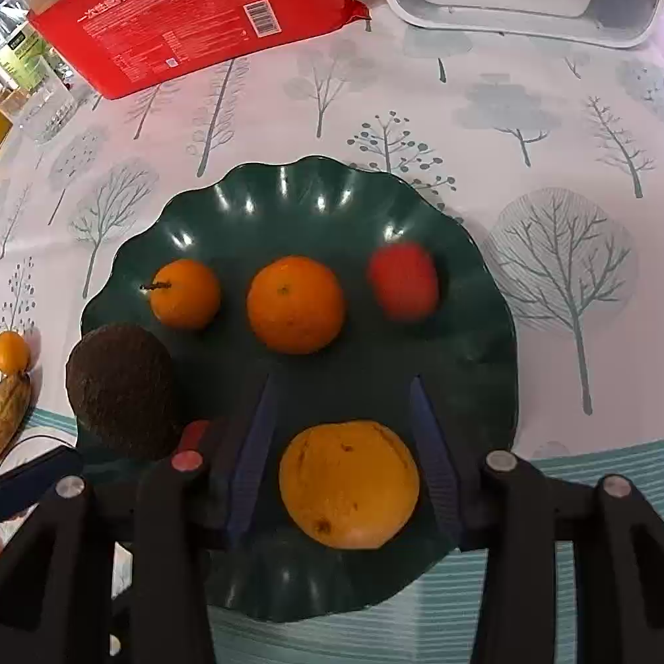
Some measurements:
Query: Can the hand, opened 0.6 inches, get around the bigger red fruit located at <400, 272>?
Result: no
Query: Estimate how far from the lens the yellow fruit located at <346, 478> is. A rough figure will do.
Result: 13 centimeters
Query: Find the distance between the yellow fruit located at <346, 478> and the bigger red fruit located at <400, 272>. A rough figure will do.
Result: 9 centimeters
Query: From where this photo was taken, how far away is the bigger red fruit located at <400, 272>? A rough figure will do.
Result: 18 centimeters
